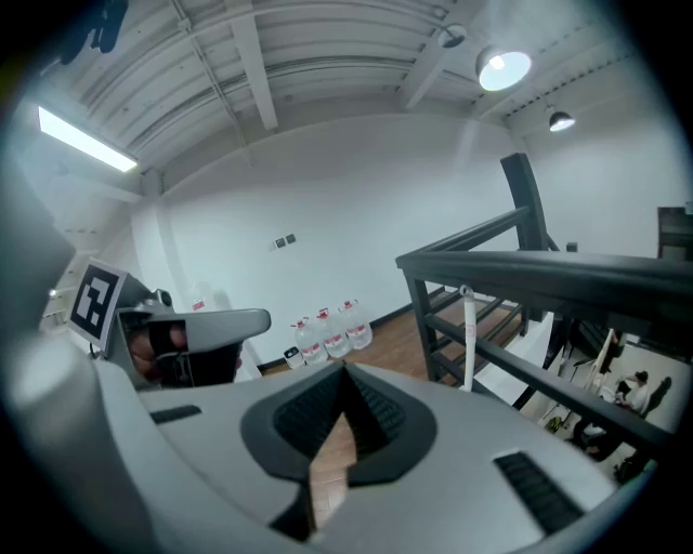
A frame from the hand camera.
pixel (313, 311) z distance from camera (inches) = 70.8
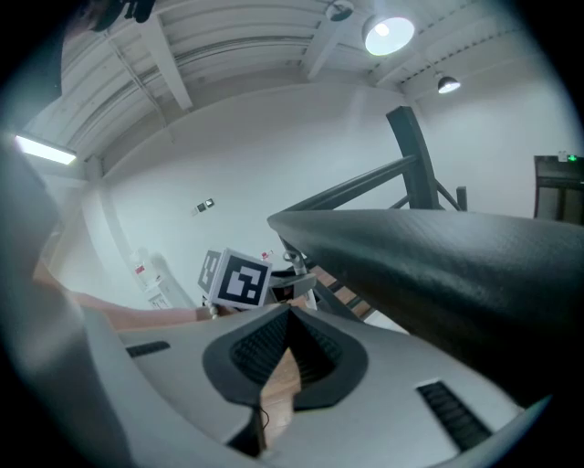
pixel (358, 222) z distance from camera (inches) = 4.0
